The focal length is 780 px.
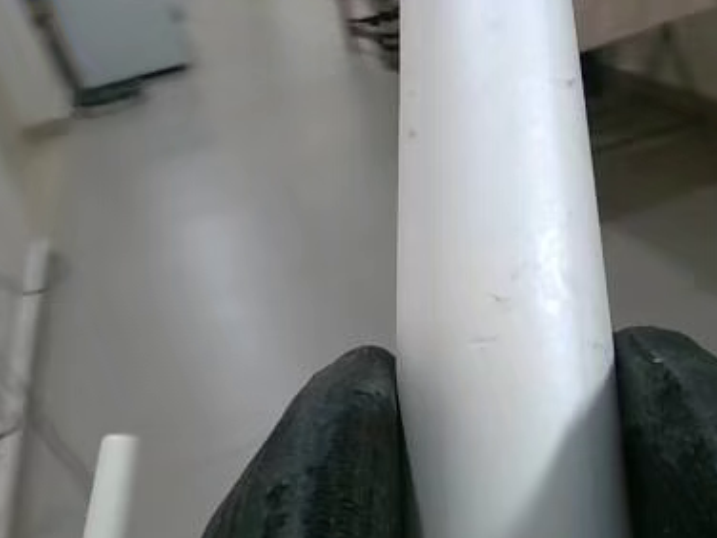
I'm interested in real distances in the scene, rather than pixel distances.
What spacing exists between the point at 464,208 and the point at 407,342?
17 millimetres

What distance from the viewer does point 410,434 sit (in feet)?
0.281

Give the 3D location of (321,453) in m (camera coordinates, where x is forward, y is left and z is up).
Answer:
(0.072, 0.003, -0.017)

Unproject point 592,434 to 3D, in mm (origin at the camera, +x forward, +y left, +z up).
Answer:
(79, -25, -17)

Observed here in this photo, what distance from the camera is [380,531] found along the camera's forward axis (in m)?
0.069

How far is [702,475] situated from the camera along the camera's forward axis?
6.4cm

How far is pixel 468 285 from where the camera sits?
88mm

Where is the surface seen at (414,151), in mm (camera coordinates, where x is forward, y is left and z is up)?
(101, -7, 15)

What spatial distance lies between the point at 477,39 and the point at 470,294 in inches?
1.38

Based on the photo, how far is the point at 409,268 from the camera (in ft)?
0.314

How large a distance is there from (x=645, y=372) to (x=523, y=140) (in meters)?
0.032

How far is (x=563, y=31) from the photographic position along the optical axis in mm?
104

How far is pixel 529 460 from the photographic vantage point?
0.255 feet

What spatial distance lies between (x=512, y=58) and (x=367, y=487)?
0.057 m

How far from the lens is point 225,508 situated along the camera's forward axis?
72mm

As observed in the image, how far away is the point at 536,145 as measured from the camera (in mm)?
94
